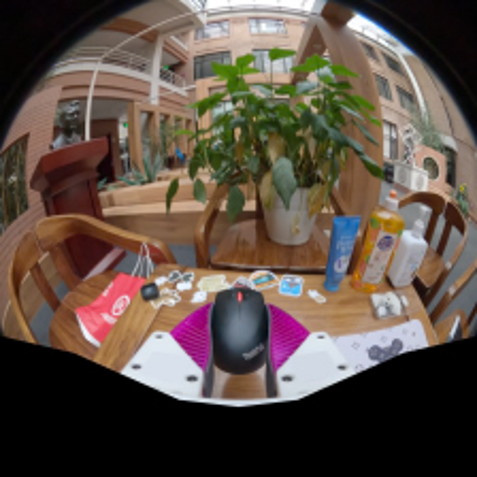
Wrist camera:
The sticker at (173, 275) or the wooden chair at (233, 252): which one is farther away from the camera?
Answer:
The wooden chair
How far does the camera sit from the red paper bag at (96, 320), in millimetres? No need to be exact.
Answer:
Approx. 397 mm
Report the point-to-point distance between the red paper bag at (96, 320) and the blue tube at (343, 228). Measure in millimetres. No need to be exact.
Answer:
Approx. 686 mm
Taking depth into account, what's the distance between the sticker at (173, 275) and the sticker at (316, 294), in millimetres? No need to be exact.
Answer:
Approx. 323 mm
